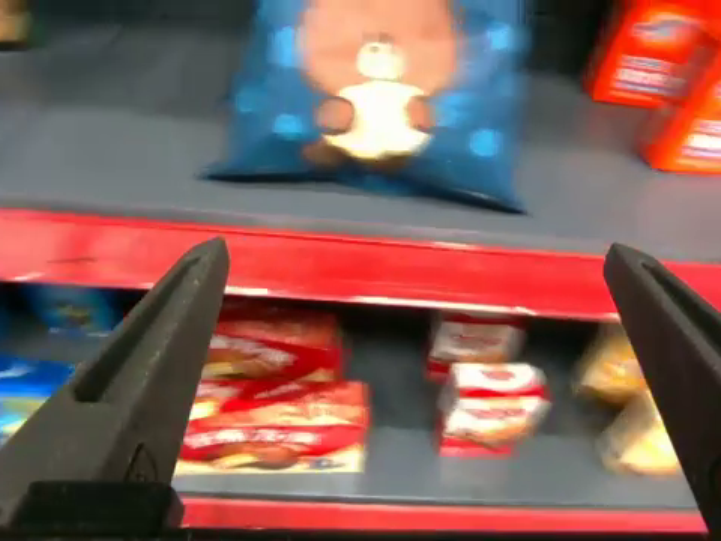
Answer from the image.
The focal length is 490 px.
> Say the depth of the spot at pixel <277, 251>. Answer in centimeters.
About 28.8 centimeters.
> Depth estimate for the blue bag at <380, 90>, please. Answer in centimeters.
Roughly 25.9 centimeters from the viewpoint.
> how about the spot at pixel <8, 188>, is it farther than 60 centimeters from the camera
no
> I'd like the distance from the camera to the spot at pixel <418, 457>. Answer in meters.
About 0.642 meters.
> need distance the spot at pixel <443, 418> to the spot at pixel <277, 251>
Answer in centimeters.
Best guess: 41.4 centimeters.
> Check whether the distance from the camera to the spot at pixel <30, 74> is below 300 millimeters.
no
